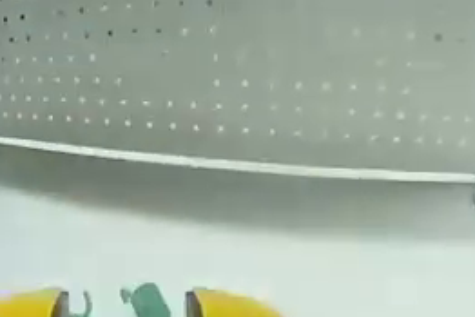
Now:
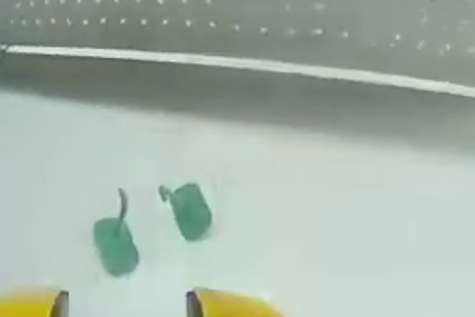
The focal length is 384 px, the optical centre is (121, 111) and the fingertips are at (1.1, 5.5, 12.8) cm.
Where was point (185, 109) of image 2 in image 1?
[145, 208]
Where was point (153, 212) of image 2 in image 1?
[115, 312]
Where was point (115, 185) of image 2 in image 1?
[79, 286]
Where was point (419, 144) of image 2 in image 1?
[373, 231]
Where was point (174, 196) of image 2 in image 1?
[134, 297]
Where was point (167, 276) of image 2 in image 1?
out of view
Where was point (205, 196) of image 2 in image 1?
[164, 296]
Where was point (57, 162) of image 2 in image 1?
[23, 257]
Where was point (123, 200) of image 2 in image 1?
[88, 301]
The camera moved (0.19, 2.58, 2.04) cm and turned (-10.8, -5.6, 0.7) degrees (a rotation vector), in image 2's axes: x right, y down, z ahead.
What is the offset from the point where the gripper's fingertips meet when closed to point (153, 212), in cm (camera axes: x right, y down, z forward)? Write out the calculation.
In image 1: (115, 312)
Lens distortion: too large to triangulate
Depth ≈ 26.8 cm
Right of the camera ≈ 2.2 cm
Down from the camera ≈ 7.3 cm
From the fingertips = (right, down, depth) − fingertips = (2.2, 7.3, 26.8) − (1.1, 5.5, 12.8) = (1.1, 1.8, 14.0) cm
Between the fingers? no
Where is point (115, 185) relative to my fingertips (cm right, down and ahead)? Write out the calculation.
In image 1: (79, 286)
Lens distortion: too large to triangulate
Depth ≈ 29.9 cm
Right of the camera = (x − centre x) × depth / focal length = (115 − 121) × 29.9 / 384 = -0.5 cm
Down from the camera = (y − centre y) × depth / focal length = (185 − 111) × 29.9 / 384 = 5.8 cm
From the fingertips = (right, down, depth) − fingertips = (-0.5, 5.8, 29.9) − (1.1, 5.5, 12.8) = (-1.6, 0.3, 17.1) cm
Between the fingers? no
